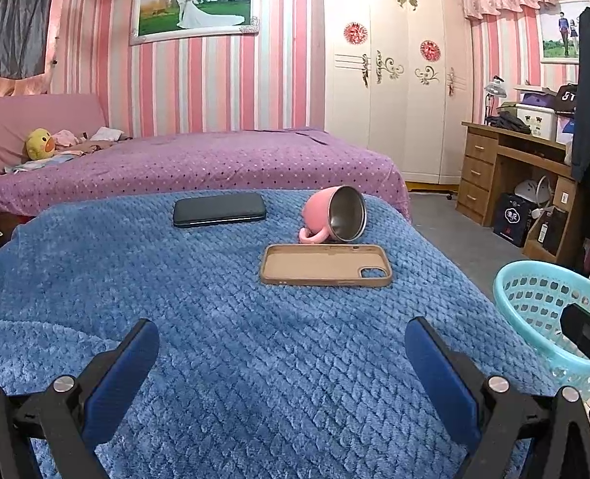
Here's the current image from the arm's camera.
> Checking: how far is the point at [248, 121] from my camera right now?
2853 mm
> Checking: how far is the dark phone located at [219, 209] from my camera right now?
483 mm
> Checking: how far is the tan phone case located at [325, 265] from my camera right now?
357 mm
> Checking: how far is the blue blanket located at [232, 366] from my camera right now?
211 mm
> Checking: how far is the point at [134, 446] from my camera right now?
136 mm
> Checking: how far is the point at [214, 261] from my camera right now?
360 mm
